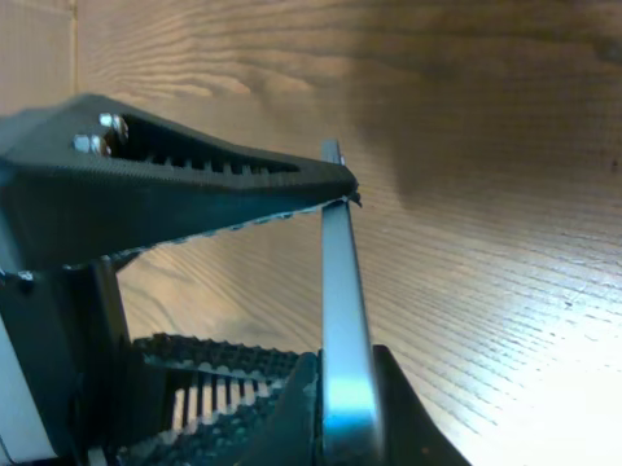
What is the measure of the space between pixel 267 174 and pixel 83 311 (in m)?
0.069

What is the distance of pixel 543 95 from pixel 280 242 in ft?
0.652

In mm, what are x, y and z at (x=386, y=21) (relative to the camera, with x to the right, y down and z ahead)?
(43, -118, 231)

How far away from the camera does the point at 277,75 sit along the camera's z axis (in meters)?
0.306

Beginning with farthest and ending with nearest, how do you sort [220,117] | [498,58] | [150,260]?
[150,260] → [220,117] → [498,58]

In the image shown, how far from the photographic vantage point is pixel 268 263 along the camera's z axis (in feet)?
1.079

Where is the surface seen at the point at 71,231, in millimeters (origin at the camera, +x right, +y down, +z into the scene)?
(-42, 0, 75)

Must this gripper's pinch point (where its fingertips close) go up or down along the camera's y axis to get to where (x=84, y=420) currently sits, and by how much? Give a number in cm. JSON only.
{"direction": "down", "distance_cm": 1.8}

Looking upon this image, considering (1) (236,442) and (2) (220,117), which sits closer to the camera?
(1) (236,442)

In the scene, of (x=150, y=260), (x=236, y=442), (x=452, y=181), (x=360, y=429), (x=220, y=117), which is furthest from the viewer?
(x=150, y=260)

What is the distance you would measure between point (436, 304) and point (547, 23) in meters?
0.139

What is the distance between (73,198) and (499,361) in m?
0.189

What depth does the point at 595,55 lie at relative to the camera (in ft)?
0.515

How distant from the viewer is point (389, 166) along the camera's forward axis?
236mm

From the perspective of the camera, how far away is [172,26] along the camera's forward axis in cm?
42.8

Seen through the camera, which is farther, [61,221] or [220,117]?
[220,117]

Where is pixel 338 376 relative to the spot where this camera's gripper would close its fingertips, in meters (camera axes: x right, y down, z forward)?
(0.000, -0.009, -0.021)

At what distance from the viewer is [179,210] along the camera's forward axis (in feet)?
0.279

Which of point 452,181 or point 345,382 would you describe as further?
point 452,181

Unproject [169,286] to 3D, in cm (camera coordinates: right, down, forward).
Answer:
(-15.6, 5.9, 47.3)

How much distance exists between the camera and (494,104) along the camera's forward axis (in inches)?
7.43

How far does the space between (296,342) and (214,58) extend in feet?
0.826

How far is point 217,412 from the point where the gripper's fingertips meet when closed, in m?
0.058

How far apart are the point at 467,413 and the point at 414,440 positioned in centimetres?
17.1

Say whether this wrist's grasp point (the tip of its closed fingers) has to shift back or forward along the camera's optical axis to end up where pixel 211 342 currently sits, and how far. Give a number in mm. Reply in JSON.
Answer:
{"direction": "forward", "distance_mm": 65}

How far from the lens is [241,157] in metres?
0.111

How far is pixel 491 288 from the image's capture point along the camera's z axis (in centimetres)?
19.5
